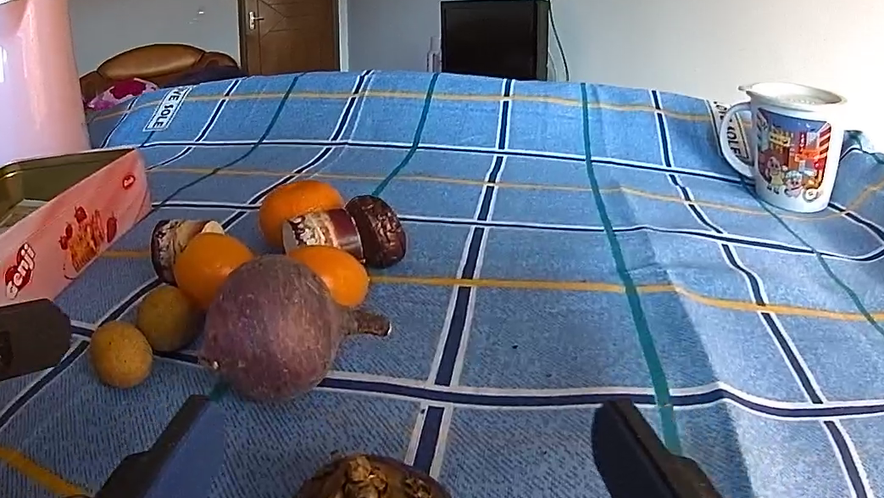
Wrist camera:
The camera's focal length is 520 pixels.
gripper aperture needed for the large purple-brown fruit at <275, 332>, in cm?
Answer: 4.3
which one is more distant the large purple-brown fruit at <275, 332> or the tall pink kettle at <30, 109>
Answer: tall pink kettle
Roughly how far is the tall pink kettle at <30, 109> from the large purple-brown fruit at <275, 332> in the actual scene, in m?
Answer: 0.480
